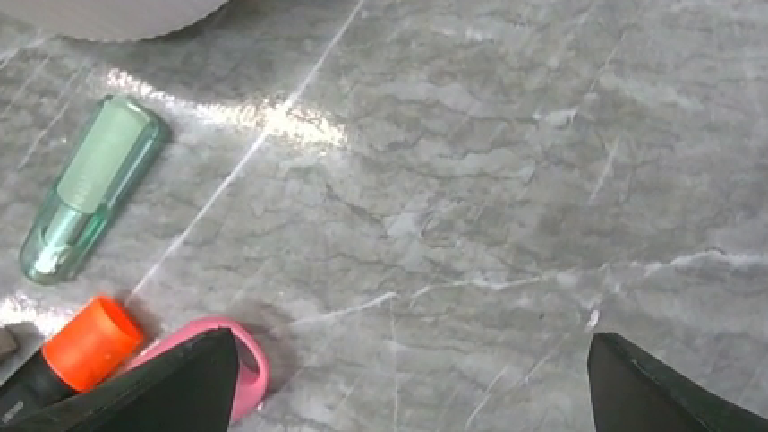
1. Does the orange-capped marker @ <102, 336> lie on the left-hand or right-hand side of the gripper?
Easy: left.
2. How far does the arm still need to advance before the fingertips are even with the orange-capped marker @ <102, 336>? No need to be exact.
Estimated 3 in.
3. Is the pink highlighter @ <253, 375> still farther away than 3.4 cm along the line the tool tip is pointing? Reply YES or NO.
YES
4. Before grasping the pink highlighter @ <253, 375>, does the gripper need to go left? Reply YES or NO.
YES
